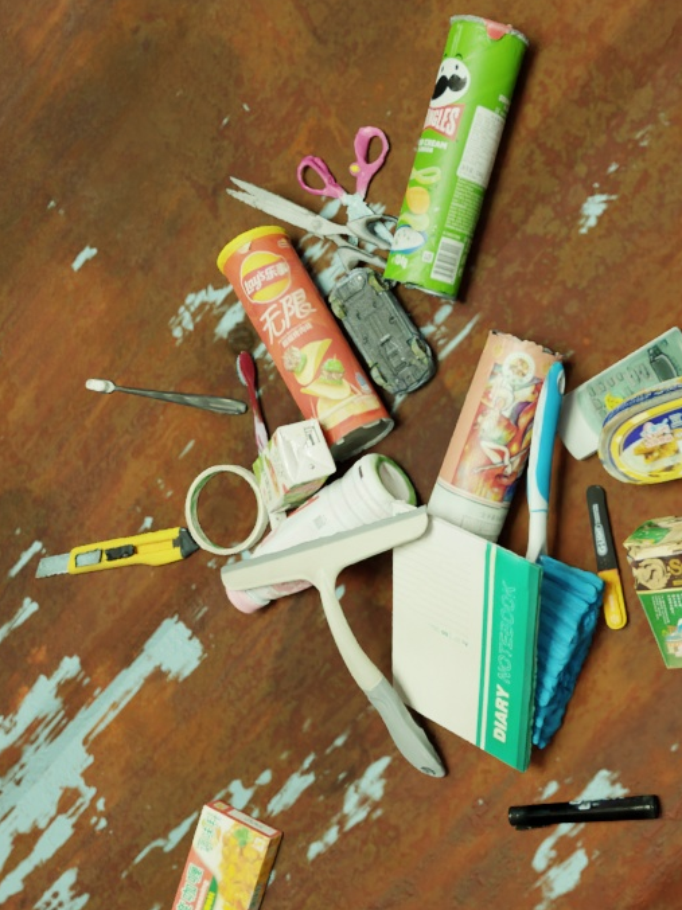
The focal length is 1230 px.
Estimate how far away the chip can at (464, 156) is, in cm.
107.4
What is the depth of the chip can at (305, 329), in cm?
112.3
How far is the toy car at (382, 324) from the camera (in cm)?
111.1
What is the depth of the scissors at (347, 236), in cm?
111.8
